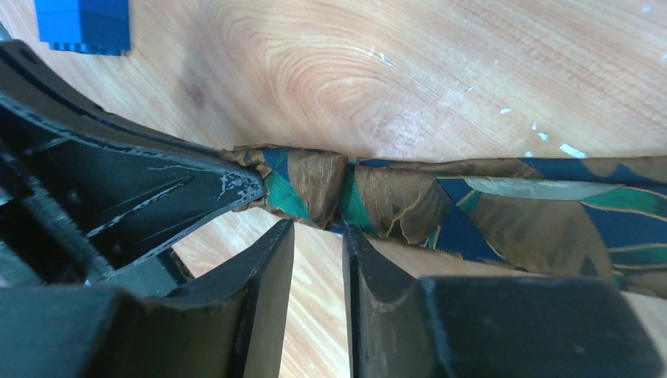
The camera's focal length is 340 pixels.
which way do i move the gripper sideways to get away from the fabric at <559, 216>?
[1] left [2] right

[1]

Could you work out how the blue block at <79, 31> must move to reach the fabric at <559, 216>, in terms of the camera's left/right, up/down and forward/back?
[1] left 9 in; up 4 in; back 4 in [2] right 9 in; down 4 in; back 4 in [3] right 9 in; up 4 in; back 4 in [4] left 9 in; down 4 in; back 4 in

[2]

